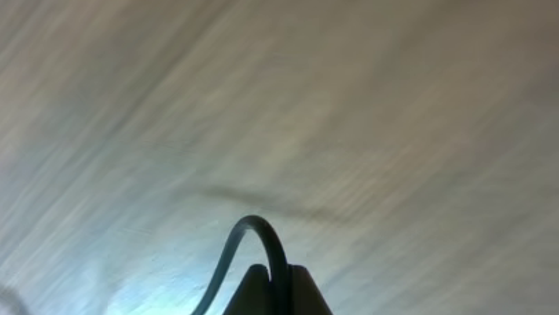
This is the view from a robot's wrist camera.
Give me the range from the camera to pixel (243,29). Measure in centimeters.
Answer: The depth is 23.3 cm.
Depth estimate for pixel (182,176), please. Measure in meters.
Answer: 0.248 m or so.
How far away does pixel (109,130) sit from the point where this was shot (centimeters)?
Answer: I'd estimate 27.2 cm.
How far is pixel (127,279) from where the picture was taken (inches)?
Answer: Estimated at 10.4 in.
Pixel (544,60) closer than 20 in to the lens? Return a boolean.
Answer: True
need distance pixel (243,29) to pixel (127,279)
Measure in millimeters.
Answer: ~157 mm
